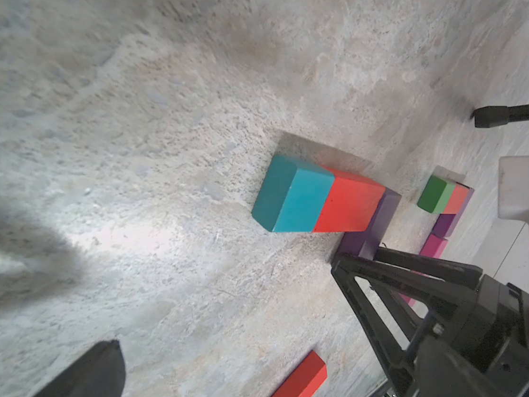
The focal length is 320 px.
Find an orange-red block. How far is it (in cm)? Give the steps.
Location: (355, 195)
Edge pixels: (344, 231), (356, 174)
Apparent size = sqrt((356 - 344)^2 + (231 - 174)^2) = 58 px
True size ≈ 3.2 cm
Distance = focal length * true size / apparent size = 320 * 3.2 / 58 = 17.7 cm
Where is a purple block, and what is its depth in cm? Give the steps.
Location: (358, 244)
Edge pixels: (354, 255), (387, 188)
Apparent size = sqrt((387 - 354)^2 + (255 - 188)^2) = 75 px
True size ≈ 4.5 cm
Distance = focal length * true size / apparent size = 320 * 4.5 / 75 = 19.2 cm
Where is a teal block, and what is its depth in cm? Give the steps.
Location: (298, 183)
Edge pixels: (277, 231), (306, 162)
Apparent size = sqrt((306 - 277)^2 + (231 - 162)^2) = 75 px
True size ≈ 3.0 cm
Distance = focal length * true size / apparent size = 320 * 3.0 / 75 = 12.8 cm
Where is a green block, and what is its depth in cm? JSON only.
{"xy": [438, 190], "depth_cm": 28.0}
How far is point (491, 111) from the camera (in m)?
0.279
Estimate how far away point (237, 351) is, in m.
0.182
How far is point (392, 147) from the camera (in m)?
0.210
